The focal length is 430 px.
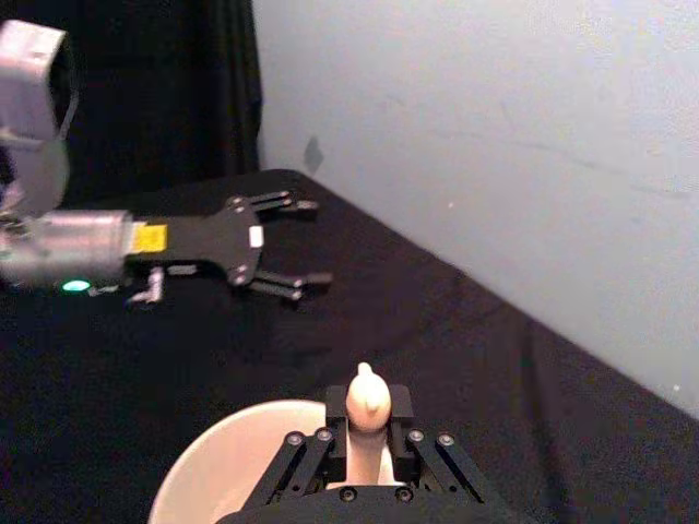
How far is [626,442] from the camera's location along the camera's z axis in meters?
0.339

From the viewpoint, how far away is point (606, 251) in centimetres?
39.2

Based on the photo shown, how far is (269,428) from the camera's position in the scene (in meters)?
0.274

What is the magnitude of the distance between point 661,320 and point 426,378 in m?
0.209

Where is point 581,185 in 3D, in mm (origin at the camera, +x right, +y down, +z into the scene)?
(216, -72, 394)

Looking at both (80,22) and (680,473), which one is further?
(80,22)

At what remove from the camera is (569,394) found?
1.240 feet

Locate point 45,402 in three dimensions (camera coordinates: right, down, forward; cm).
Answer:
(-24.9, 11.6, 35.2)

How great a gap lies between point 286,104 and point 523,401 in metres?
0.656

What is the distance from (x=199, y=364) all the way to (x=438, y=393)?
21.9cm

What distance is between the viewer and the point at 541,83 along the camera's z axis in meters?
0.398

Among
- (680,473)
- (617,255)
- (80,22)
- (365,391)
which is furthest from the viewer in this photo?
(80,22)

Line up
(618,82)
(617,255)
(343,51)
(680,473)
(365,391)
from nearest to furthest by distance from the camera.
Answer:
1. (365,391)
2. (680,473)
3. (618,82)
4. (617,255)
5. (343,51)

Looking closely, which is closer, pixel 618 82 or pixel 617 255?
pixel 618 82

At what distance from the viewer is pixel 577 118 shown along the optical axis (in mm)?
380

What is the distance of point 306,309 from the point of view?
1.546 ft

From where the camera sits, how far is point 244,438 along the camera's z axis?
0.881ft

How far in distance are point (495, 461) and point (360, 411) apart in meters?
0.232

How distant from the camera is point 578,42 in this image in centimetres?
36.1

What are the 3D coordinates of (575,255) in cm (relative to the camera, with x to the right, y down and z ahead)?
(22.3, -0.6, 41.8)

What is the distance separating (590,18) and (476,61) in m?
0.118

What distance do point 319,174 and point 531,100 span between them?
430 millimetres

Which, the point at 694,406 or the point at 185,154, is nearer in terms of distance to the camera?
the point at 694,406
